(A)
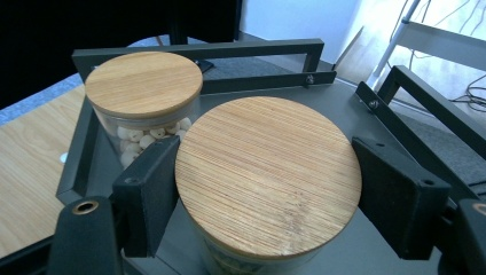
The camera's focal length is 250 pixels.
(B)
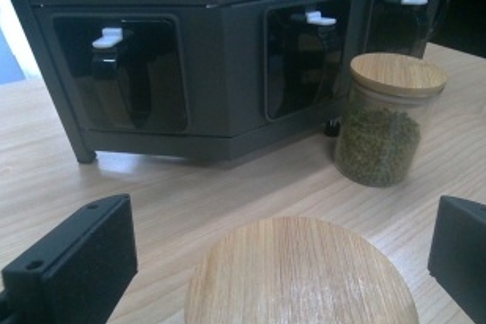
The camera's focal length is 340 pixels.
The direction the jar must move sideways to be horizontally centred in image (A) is right.
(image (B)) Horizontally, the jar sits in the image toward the right.
